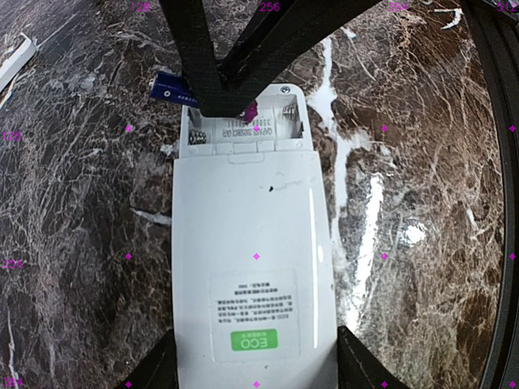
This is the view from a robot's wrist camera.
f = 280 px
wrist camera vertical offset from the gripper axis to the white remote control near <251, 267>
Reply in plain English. In the eye-in-hand camera, the up/down gap between the gripper's aim and the white remote control near <251, 267> is 3.0 centimetres up.
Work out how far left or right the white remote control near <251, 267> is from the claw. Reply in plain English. In the left-right direction, the white remote control near <251, 267> is displaced from the claw by 0.3 centimetres to the left.
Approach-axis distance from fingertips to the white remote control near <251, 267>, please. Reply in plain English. Along where the gripper points, the separation between its tips and the white remote control near <251, 267> is 0.8 centimetres.
